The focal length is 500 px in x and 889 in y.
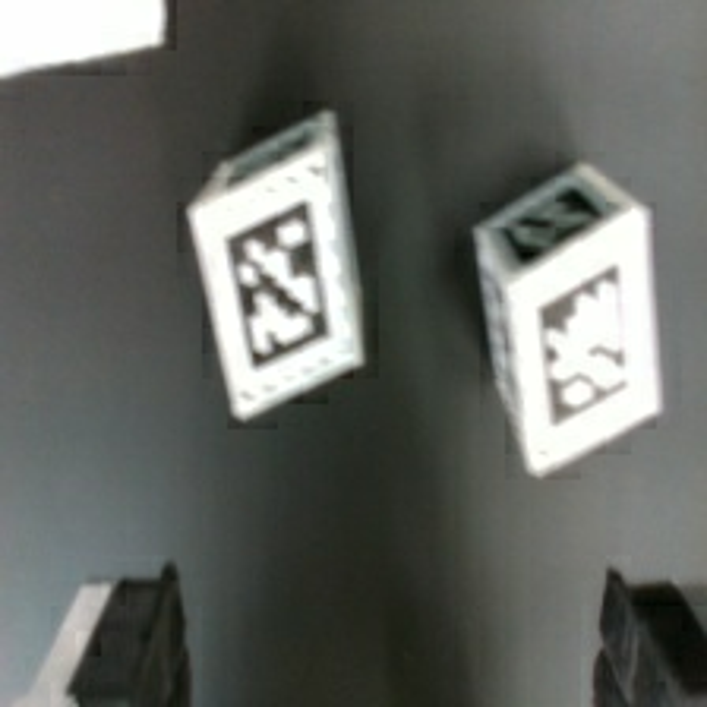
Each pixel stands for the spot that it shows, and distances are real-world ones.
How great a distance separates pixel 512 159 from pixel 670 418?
72 millimetres

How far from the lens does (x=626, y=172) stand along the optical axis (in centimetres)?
14.2

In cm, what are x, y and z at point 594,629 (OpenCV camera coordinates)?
(8.3, 5.6, 17.6)

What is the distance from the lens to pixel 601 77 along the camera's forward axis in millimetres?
137

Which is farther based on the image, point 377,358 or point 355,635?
point 355,635

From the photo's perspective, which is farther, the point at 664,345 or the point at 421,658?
the point at 421,658

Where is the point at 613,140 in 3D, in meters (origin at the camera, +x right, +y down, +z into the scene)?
(0.072, -0.033, 0.140)

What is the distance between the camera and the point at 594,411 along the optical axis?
123mm

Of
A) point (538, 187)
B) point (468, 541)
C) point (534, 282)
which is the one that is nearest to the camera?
point (534, 282)

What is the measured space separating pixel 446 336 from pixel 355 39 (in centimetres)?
5.6

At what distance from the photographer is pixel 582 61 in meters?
0.136

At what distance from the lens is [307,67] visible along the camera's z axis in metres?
0.135

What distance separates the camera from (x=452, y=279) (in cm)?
14.8

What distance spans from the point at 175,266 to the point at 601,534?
0.145m

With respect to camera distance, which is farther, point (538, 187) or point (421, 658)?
point (421, 658)

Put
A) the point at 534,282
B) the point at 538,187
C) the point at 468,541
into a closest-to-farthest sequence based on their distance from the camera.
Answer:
the point at 534,282
the point at 538,187
the point at 468,541

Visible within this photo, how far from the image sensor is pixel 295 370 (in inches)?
4.76

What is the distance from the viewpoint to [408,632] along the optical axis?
17.5 centimetres

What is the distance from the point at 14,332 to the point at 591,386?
162 millimetres

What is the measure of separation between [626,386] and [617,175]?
40 mm

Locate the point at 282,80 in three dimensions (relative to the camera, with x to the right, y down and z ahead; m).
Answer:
(-0.021, -0.041, 0.135)

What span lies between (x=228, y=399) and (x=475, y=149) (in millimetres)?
85

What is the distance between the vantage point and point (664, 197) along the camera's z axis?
144mm
